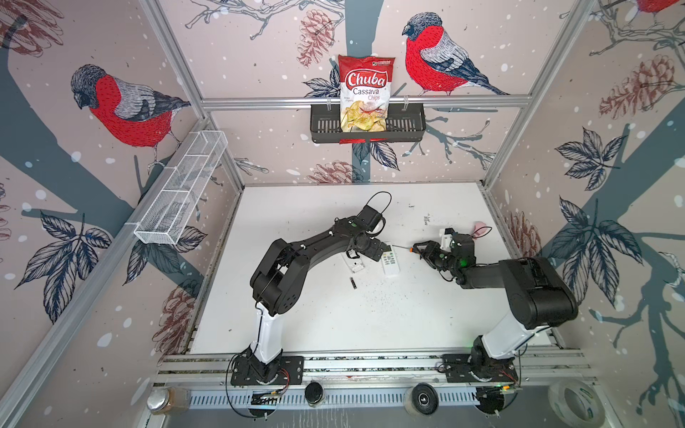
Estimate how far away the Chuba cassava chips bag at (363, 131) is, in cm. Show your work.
True size ≈ 16.1 cm
Endpoints: (340, 131), (386, 131)
Size in the image = 386 − 340 = 46 px
Focal length ≈ 260 px
Depth = focal length × true size / size in the image = 260 × 16.1 / 46 = 91.0 cm
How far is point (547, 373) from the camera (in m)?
0.744
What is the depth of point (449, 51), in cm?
85.6
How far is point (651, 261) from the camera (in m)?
0.583
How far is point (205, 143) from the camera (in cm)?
94.3
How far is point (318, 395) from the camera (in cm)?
62.2
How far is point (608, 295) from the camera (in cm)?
68.4
